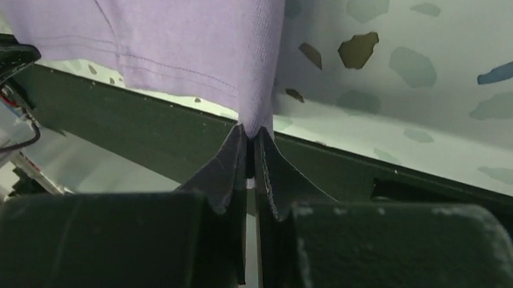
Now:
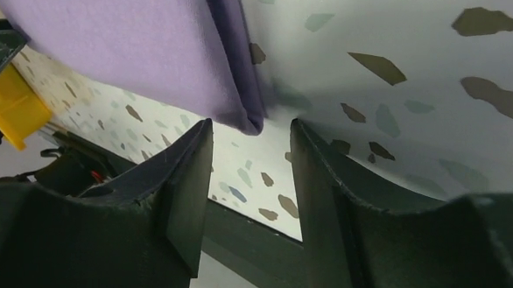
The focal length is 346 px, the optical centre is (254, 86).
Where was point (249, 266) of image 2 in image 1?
[155, 153]
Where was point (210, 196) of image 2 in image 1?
[107, 79]
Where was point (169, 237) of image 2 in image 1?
on the gripper
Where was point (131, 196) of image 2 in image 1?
on the gripper
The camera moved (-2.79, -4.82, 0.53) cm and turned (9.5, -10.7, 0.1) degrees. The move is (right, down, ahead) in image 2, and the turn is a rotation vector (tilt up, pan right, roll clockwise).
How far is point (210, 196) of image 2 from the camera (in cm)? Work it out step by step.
In image 1: (107, 79)
Lens distortion: small
With the camera's turn undone = (107, 79) rotated by (-9.5, 10.7, -0.1) degrees = (178, 136)
Shift in y = 136 - 196 = -60 px
Pixels from centre = 136 - 86 = 50 px
Depth = (focal length * move down - pixels from centre * move ahead) / shift = (346 * (-4.82) - 50 * 0.53) / (-60) = (-1667.72 - 26.5) / (-60) = -1694.22 / (-60) = 28.2 cm
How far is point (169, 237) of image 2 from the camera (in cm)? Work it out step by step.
In image 1: it moves with the camera, so can't triangulate
Depth: about 7.4 cm
